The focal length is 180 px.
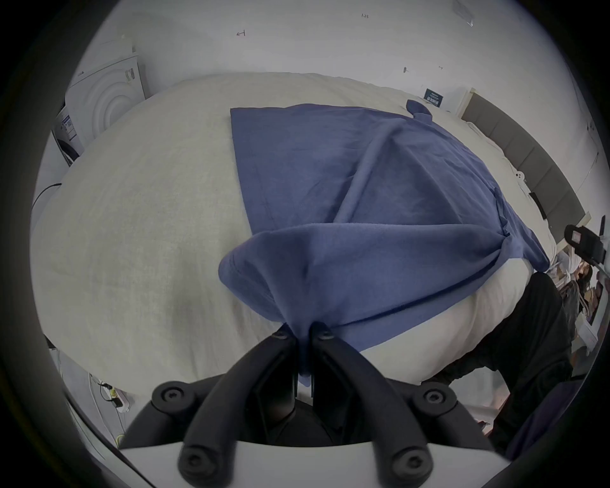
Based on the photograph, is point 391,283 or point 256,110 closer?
point 391,283

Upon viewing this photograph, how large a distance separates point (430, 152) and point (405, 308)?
305 millimetres

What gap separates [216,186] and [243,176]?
0.030 metres

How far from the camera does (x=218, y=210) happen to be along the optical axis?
0.147 meters

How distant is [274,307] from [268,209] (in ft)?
0.273

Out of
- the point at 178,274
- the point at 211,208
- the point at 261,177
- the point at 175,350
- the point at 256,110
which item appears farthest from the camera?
the point at 256,110

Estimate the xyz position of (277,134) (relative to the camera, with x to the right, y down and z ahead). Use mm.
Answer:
(-38, -150, 216)

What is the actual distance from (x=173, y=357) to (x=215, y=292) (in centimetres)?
6.1

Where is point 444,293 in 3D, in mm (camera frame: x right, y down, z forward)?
(126, 44, 128)

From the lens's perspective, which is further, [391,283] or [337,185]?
[337,185]

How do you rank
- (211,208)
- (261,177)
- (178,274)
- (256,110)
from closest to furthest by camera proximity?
(178,274)
(211,208)
(261,177)
(256,110)

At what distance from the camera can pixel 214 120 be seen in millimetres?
236

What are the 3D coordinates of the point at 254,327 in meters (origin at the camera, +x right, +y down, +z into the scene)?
(-0.033, 0.055, 0.108)

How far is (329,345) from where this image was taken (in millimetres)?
74

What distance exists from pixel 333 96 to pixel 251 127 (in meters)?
0.291

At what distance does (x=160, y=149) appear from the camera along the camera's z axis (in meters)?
0.191

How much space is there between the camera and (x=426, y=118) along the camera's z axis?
337 mm

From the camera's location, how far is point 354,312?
0.372 ft

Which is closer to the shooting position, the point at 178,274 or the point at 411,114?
the point at 178,274

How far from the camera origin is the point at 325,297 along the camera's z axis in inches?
4.32

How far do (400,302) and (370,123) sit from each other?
11.90 inches

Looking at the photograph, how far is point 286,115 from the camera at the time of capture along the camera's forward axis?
0.826ft

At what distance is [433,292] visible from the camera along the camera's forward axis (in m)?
0.124
